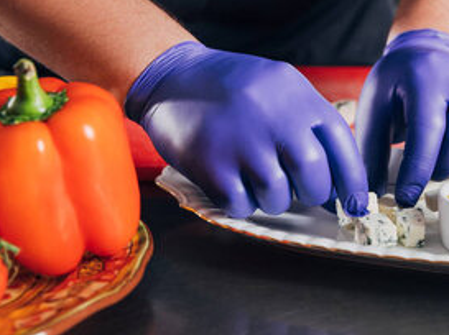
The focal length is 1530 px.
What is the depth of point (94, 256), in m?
0.897
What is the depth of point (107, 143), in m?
0.885
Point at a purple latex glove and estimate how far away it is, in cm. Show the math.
Location: (247, 130)
Edge pixels: (138, 78), (367, 189)
Size in the image = sqrt((367 - 138)^2 + (189 - 78)^2) = 254 px
True size ≈ 15.9 cm
Depth = focal length * true size / size in the image = 1530 * 15.9 / 254 = 95.8 cm
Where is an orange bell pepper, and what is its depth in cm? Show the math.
Location: (55, 171)
Edge pixels: (15, 64), (86, 250)
Size in the image = sqrt((86 - 15)^2 + (250 - 64)^2) = 199 px
True size ≈ 11.3 cm
Depth = focal length * true size / size in the image = 1530 * 11.3 / 199 = 86.9 cm
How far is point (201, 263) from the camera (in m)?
0.930
